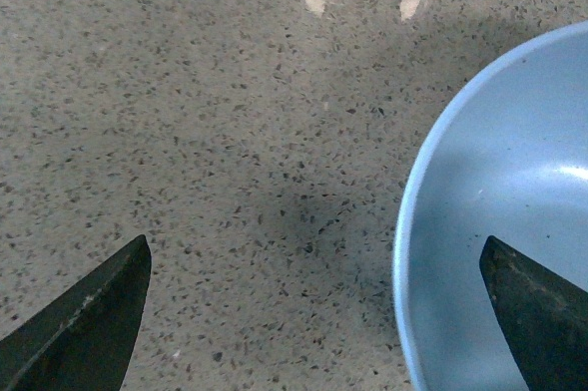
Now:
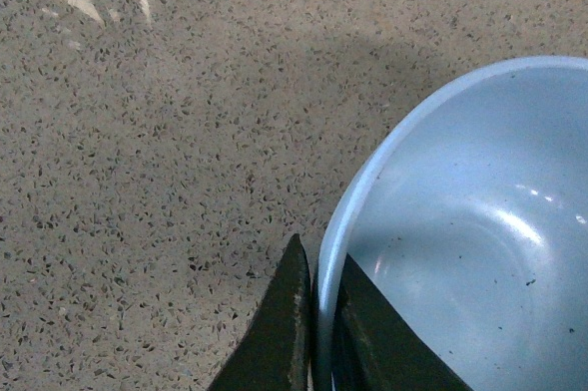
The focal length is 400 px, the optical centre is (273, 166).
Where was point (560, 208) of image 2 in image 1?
out of view
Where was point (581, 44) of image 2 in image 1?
out of view
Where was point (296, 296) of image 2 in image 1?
on the gripper
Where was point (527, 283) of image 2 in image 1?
out of view
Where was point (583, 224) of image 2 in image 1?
out of view
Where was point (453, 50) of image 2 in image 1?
out of view
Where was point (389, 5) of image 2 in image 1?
out of view
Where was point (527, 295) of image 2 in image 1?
out of view
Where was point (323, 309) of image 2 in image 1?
on the gripper
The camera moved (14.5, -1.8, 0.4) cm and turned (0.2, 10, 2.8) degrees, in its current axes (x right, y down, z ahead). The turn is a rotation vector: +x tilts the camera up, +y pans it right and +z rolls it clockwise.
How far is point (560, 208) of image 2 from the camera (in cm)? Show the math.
In image 1: out of view, so can't triangulate
Depth by eye ≈ 13.1 cm
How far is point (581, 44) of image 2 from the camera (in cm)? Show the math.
In image 1: out of view, so can't triangulate
Depth by eye ≈ 20.5 cm
